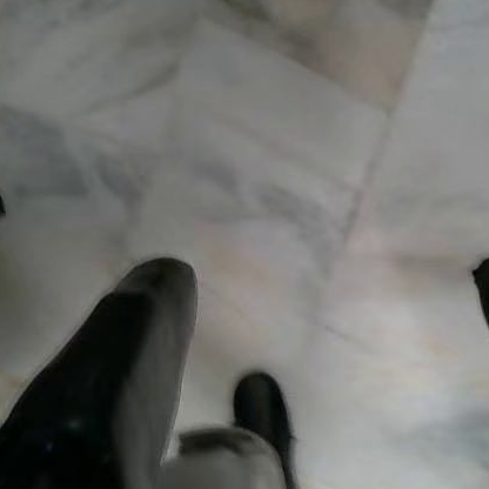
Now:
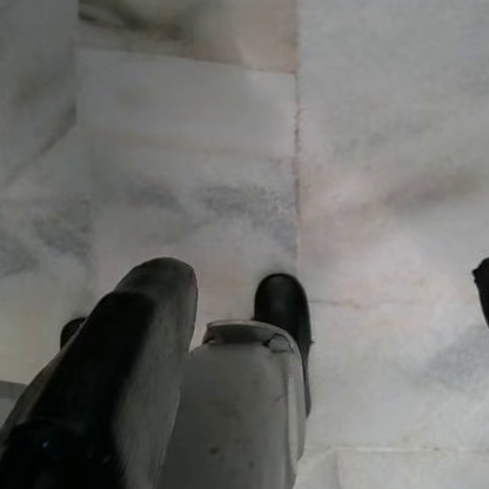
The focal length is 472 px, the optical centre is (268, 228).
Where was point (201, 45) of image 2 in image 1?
[315, 55]
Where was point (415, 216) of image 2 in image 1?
[451, 286]
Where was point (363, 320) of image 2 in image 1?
[367, 364]
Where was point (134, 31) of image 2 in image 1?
[259, 20]
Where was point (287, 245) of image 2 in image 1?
[322, 266]
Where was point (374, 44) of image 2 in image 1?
[473, 114]
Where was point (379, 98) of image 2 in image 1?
[459, 164]
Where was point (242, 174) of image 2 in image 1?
[306, 185]
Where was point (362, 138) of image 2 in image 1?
[430, 195]
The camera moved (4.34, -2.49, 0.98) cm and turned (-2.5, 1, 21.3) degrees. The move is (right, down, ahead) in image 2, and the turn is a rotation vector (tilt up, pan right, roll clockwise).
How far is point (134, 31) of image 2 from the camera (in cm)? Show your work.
In image 1: (259, 20)
Lens distortion: small
Without the rotation = (259, 20) rotated by (2.5, -1, -21.3) degrees = (170, 14)
Shift in x = 170 - 134 = 36 px
Pixels from centre = 170 - 268 = -98 px
Depth = (focal length * move right - pixels from centre * move ahead) / shift = (472 * 4.34 - (-98) * 0.98) / 36 = (2048.48 - (-96.04)) / 36 = 2144.52 / 36 = 59.6 cm
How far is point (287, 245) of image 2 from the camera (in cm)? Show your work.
In image 1: (322, 266)
Lens distortion: small
Without the rotation = (322, 266) rotated by (2.5, -1, -21.3) degrees = (320, 225)
Shift in x = 320 - 287 = 33 px
Pixels from centre = 320 - 268 = 52 px
Depth = (focal length * move right - pixels from centre * move ahead) / shift = (472 * 4.34 - 52 * 0.98) / 33 = (2048.48 - 50.96) / 33 = 1997.52 / 33 = 60.5 cm
